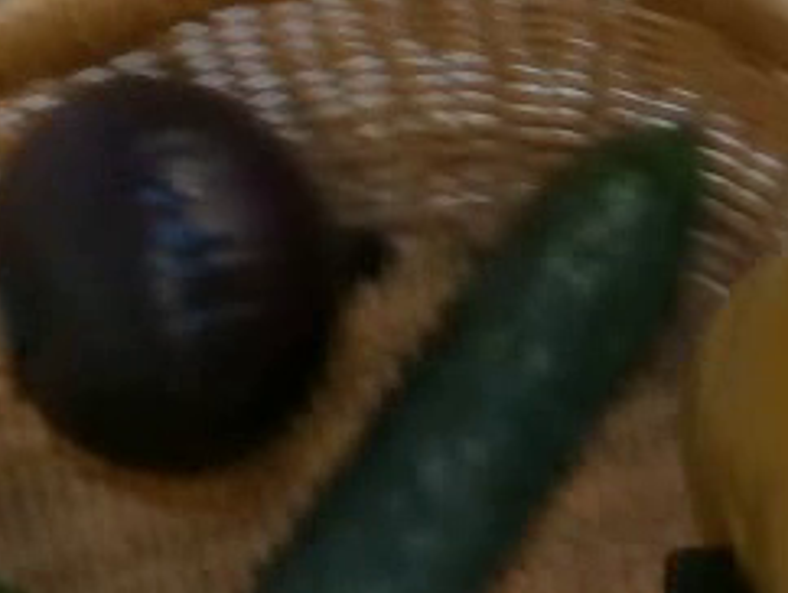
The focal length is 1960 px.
Prompt: To get the dark purple round onion more centred, should the arm rotate the camera a bit left?
Response: yes

Prompt: Does moving the dark purple round onion to the image centre require decreasing its x-coordinate?
Response: no

